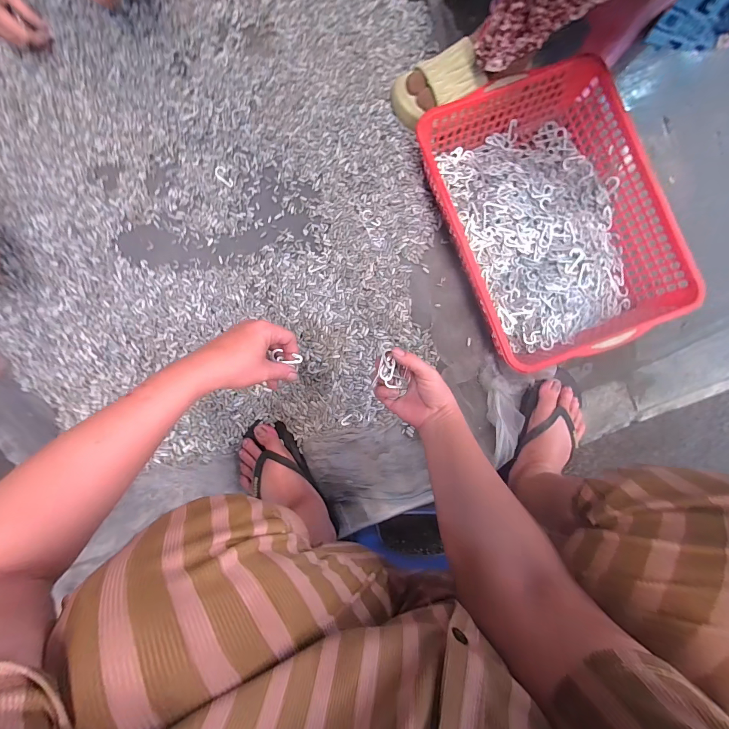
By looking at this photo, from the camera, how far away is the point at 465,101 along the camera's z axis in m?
0.503

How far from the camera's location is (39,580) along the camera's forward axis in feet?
0.773

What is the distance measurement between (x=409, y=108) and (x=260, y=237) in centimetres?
31.5

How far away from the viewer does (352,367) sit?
1.778ft

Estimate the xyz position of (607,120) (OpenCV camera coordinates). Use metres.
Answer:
(0.360, -0.362, 0.512)

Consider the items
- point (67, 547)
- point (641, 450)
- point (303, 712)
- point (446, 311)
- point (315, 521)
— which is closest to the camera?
point (303, 712)

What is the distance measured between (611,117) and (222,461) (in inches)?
31.24

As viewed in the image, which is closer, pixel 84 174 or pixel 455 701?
pixel 455 701

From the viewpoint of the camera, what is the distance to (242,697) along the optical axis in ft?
0.611

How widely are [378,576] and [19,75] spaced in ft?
3.169

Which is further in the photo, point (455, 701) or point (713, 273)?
point (713, 273)

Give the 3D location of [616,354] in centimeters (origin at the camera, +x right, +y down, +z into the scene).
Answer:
(41.6, -1.7, 57.1)

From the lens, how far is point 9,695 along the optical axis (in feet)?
0.492

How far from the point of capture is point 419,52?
0.597 m

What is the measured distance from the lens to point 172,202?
596 millimetres

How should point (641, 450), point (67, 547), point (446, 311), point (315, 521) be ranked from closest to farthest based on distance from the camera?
point (67, 547) < point (315, 521) < point (446, 311) < point (641, 450)

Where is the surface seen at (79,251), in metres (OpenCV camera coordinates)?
(-0.472, -0.188, 0.572)

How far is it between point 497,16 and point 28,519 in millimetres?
671

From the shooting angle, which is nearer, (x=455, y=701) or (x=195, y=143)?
(x=455, y=701)

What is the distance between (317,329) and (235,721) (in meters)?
0.454

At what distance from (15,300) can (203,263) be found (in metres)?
0.299

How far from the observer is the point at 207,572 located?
21.6 cm

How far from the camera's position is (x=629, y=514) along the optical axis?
26.1 centimetres
